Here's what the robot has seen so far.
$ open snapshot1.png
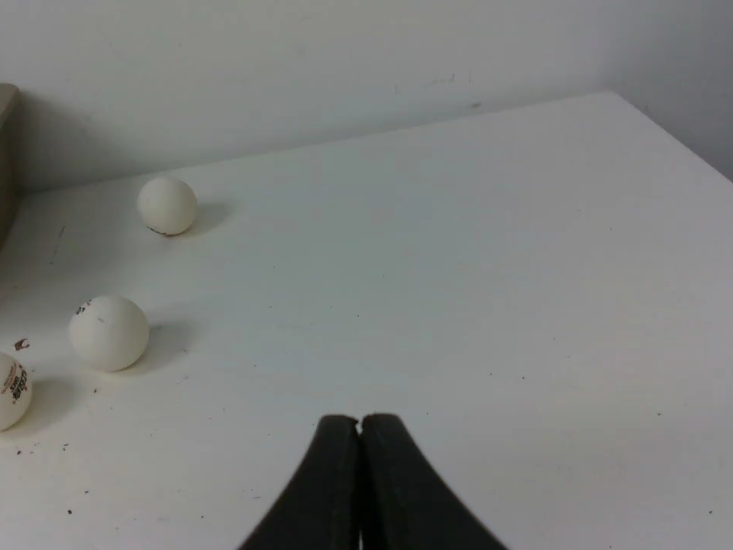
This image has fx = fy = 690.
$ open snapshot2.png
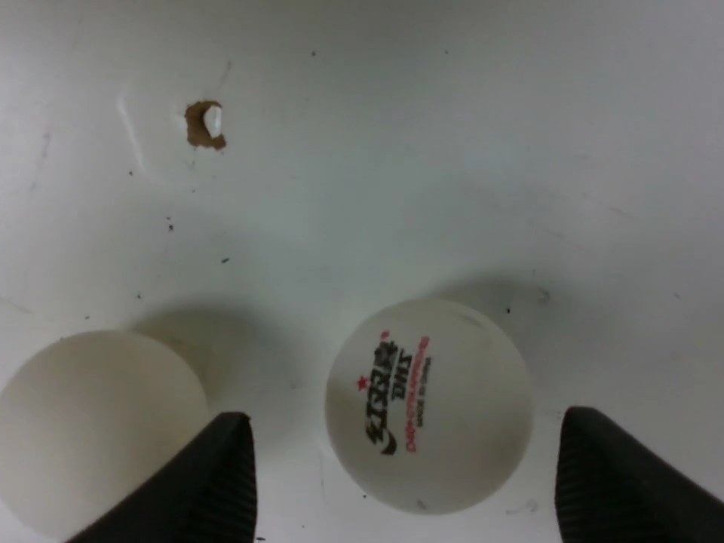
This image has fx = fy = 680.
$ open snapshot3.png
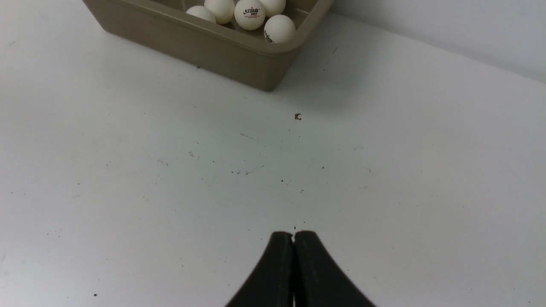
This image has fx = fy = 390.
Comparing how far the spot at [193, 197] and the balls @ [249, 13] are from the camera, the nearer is the spot at [193, 197].
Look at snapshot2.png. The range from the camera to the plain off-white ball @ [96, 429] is 4.7 inches.
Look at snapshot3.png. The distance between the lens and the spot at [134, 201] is 14.3 inches.
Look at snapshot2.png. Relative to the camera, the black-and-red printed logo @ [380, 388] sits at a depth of 4.6 inches.
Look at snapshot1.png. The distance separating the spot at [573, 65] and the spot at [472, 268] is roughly 10.4 inches.
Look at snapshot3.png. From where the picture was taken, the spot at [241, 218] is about 14.3 inches away.
